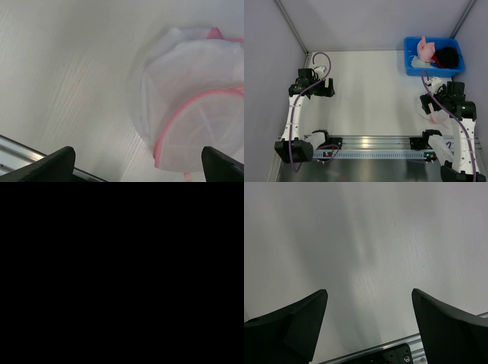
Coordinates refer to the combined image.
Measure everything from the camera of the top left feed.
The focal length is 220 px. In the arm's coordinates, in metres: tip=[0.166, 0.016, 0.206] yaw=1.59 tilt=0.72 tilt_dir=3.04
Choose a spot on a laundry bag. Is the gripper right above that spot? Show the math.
Laundry bag: pixel (209, 97)
Going straight down, the gripper lands at: (126, 113)
Error right in the picture ≈ 0.110 m
Error up in the picture ≈ 0.029 m
Picture right, in the arm's axes = (cos(yaw), sin(yaw)) = (cos(1.59), sin(1.59)) = (-0.019, 1.000)
Picture up, in the arm's axes = (-sin(yaw), cos(yaw)) = (-1.000, -0.019)
Move = error right × picture right + error up × picture up = 0.110 × (-0.019, 1.000) + 0.029 × (-1.000, -0.019) = (-0.031, 0.109) m
Target = tip + move = (0.166, 0.016) + (-0.031, 0.109) = (0.135, 0.125) m
Distance to move = √((-0.031)² + 0.109²) = 0.113 m
Lined up (within 0.02 m)? 0.113 ≥ 0.02, so no
